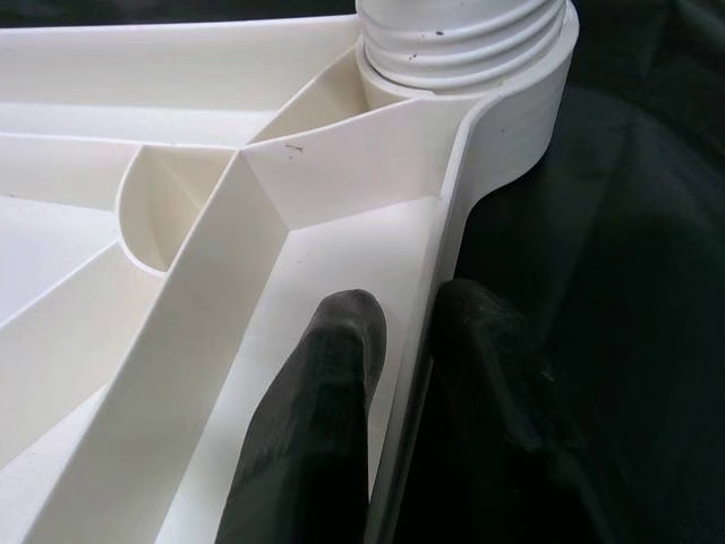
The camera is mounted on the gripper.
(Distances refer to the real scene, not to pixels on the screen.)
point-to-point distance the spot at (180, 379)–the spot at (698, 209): 136mm
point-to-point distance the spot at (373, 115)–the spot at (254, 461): 89mm
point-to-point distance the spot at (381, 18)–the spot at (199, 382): 99mm
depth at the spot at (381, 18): 99mm
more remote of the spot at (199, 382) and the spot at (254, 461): the spot at (199, 382)
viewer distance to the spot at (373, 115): 120mm
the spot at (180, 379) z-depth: 117mm
